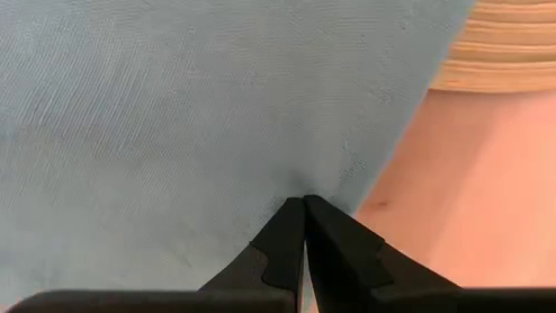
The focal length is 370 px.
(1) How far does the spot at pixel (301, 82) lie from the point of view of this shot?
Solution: In camera coordinates, the spot at pixel (301, 82) has a depth of 93mm.
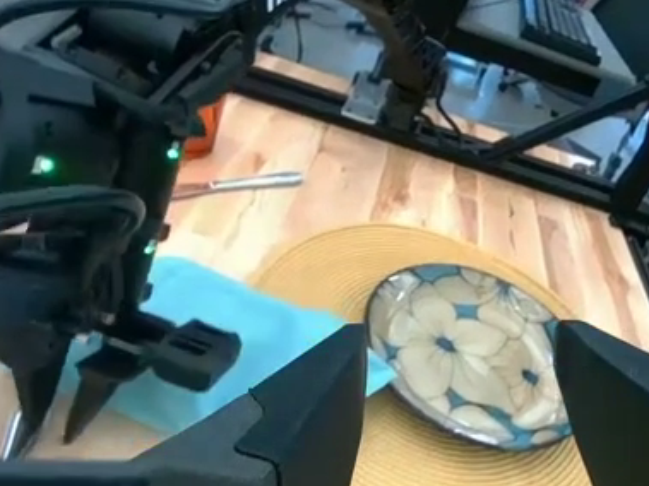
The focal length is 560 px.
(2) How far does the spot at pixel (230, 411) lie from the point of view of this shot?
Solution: In camera coordinates, the spot at pixel (230, 411) has a depth of 72mm.
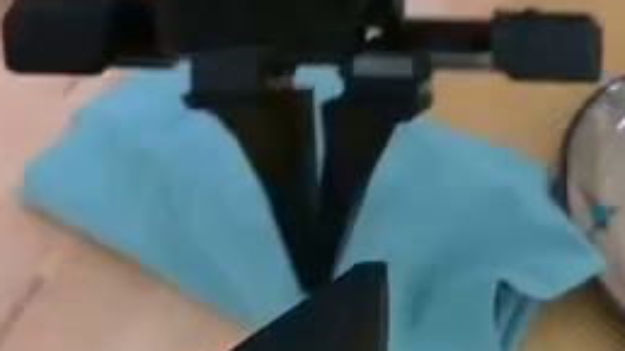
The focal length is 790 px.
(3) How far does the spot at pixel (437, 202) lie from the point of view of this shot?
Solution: In camera coordinates, the spot at pixel (437, 202) has a depth of 351mm.
